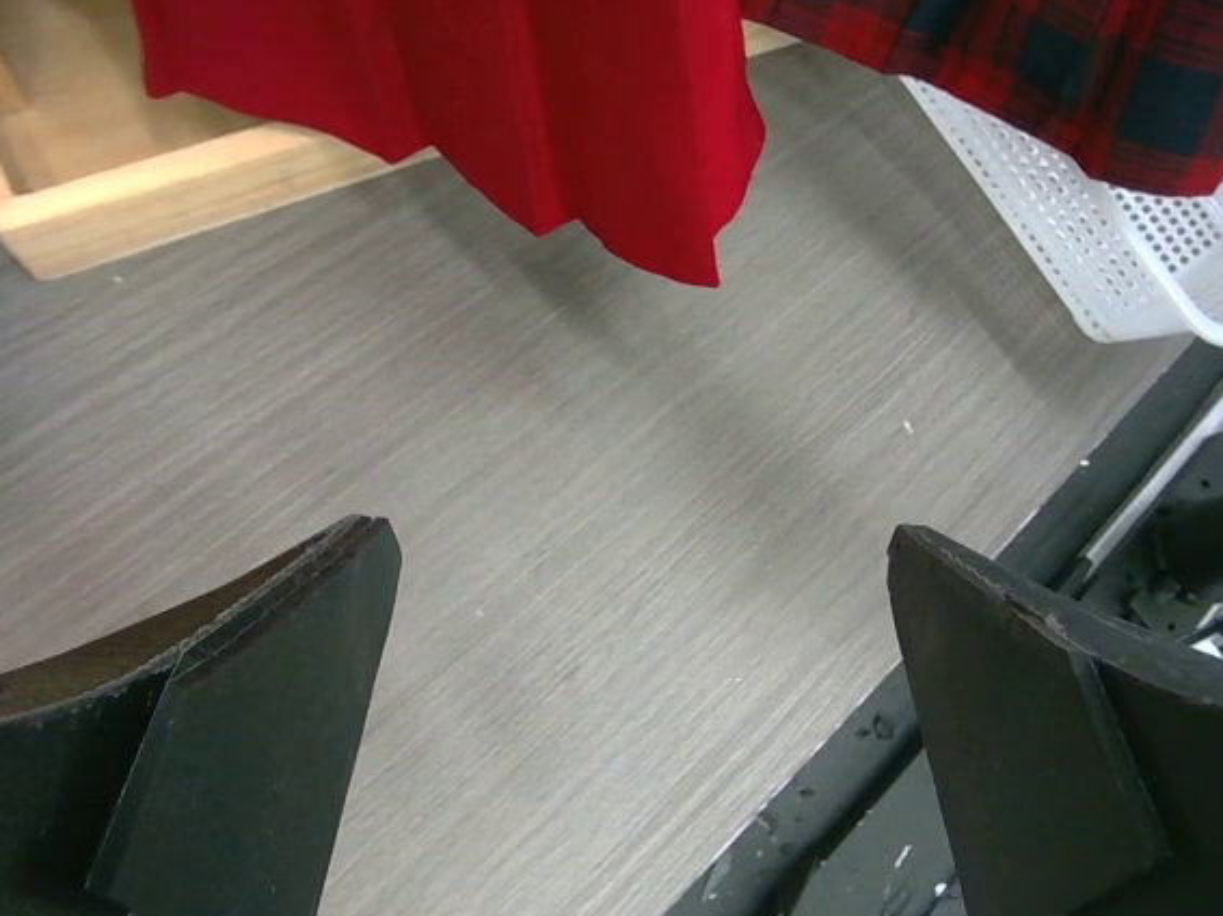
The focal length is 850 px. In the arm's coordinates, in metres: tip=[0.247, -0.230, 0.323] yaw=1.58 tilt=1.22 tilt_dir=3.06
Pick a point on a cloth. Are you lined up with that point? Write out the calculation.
Cloth: pixel (1124, 35)
Going straight down, the gripper lands at: (495, 661)
Offset right in the picture ≈ 0.273 m
Offset up in the picture ≈ 0.291 m
Picture right, in the arm's axes = (cos(yaw), sin(yaw)) = (cos(1.58), sin(1.58)) = (-0.009, 1.000)
Picture up, in the arm's axes = (-sin(yaw), cos(yaw)) = (-1.000, -0.009)
Move = offset right × picture right + offset up × picture up = 0.273 × (-0.009, 1.000) + 0.291 × (-1.000, -0.009) = (-0.293, 0.270) m
Goal = tip + move = (0.247, -0.230) + (-0.293, 0.270) = (-0.046, 0.040) m
Length of the move = √((-0.293)² + 0.270²) = 0.398 m
Lined up (within 0.02 m)? 0.398 ≥ 0.02, so no
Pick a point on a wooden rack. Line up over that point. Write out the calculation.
Wooden rack: pixel (98, 193)
Going straight down, the gripper lands at: (495, 661)
Offset right in the picture ≈ -0.201 m
Offset up in the picture ≈ 0.203 m
Picture right, in the arm's axes = (cos(yaw), sin(yaw)) = (cos(1.58), sin(1.58)) = (-0.009, 1.000)
Picture up, in the arm's axes = (-sin(yaw), cos(yaw)) = (-1.000, -0.009)
Move = offset right × picture right + offset up × picture up = -0.201 × (-0.009, 1.000) + 0.203 × (-1.000, -0.009) = (-0.201, -0.203) m
Goal = tip + move = (0.247, -0.230) + (-0.201, -0.203) = (0.046, -0.433) m
Length of the move = √((-0.201)² + (-0.203)²) = 0.286 m
Lined up already (within 0.02 m)? 0.286 ≥ 0.02, so no
